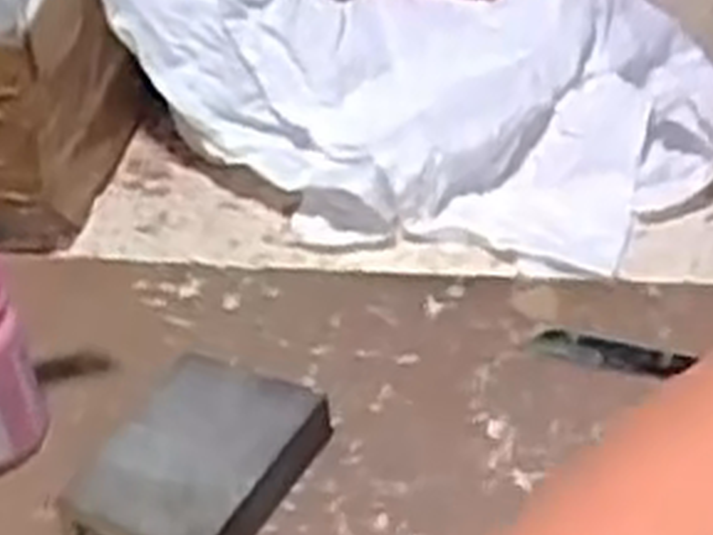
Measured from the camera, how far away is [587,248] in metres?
0.74

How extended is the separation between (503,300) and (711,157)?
6.06 inches

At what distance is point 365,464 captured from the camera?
0.63 meters

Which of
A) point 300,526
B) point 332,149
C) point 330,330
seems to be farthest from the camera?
point 332,149

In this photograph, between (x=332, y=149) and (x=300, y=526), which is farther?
(x=332, y=149)

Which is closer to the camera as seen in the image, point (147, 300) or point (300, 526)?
point (300, 526)

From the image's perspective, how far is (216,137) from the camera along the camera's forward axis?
0.81m

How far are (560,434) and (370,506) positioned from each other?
8.9 centimetres

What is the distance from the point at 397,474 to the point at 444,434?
0.096ft

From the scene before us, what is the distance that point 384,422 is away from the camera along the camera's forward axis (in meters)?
0.64

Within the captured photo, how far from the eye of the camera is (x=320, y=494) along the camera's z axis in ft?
2.02

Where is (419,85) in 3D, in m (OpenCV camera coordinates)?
(0.036, -0.103, 0.839)

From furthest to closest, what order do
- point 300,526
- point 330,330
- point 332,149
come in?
point 332,149 → point 330,330 → point 300,526

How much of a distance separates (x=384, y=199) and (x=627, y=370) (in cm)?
17.1

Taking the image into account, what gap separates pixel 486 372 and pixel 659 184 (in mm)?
188

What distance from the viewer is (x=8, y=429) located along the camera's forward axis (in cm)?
61.9

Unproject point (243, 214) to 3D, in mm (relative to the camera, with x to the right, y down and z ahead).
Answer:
(-61, -29, 814)

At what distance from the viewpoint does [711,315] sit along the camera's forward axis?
0.69m

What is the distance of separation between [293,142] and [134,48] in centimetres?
10.0

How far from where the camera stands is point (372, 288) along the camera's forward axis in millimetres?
729

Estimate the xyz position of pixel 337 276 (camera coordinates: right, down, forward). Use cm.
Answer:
(-0.9, 0.5, 74.1)

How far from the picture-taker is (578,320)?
686 mm
